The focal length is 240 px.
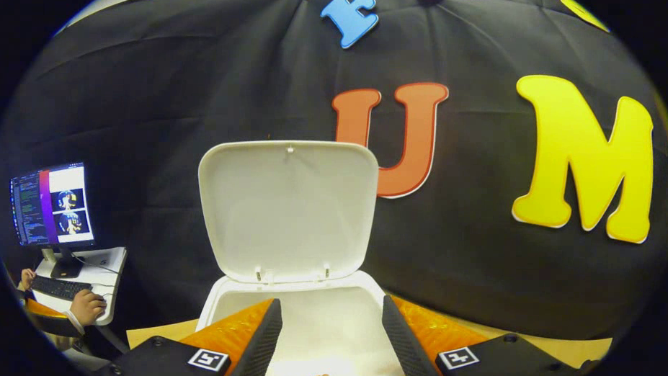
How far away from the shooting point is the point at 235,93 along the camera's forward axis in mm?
701

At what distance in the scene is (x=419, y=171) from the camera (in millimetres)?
438

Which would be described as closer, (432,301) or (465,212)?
(465,212)

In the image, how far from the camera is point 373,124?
0.503 m

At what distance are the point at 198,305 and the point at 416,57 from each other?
4.237 feet

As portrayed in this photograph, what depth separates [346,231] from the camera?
28.1 cm

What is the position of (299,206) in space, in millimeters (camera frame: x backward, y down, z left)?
(-256, 23, 39)

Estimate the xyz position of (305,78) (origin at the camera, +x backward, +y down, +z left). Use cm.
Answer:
(-62.1, -37.4, 8.6)

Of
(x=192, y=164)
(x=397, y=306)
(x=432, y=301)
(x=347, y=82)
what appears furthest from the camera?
(x=192, y=164)

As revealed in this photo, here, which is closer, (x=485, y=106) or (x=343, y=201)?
(x=343, y=201)

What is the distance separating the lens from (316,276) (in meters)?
0.295

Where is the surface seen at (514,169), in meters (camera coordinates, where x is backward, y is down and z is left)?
(-0.306, -0.042, -0.310)

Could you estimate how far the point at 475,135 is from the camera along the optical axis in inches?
13.75

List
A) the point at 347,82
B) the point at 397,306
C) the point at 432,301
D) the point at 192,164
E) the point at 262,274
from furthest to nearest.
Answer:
the point at 192,164 → the point at 347,82 → the point at 432,301 → the point at 262,274 → the point at 397,306

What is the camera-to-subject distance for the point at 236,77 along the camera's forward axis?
2.265ft

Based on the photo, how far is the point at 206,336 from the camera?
0.082 meters

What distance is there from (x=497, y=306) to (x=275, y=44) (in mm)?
1107

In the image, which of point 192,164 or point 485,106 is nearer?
point 485,106

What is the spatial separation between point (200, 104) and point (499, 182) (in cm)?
103.3

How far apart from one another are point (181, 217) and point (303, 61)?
2.660ft

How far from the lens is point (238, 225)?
247mm

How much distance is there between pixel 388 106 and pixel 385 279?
469 millimetres

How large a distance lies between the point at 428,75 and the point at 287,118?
420mm
